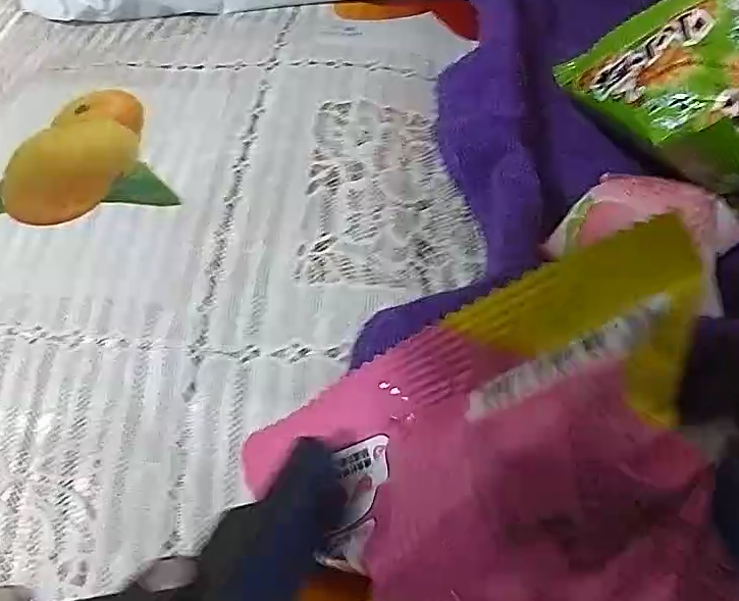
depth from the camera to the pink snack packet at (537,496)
8.9 centimeters

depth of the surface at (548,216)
15.9 centimeters

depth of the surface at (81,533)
13.8 centimeters

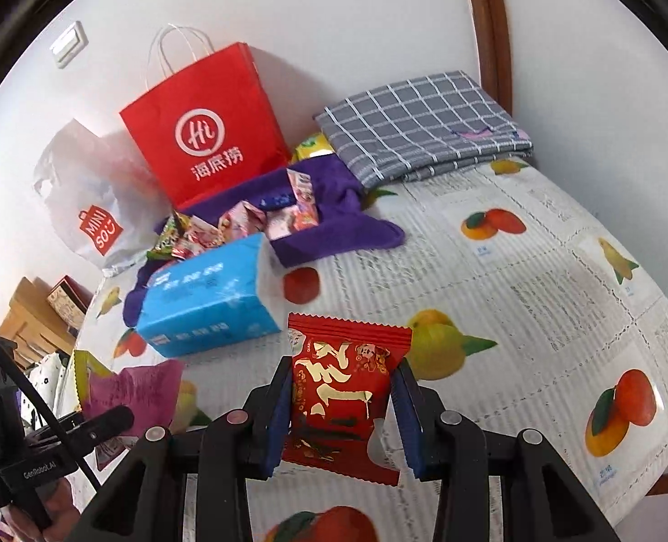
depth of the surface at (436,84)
43.2 centimeters

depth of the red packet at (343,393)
9.3 centimeters

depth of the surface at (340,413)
9.0 centimeters

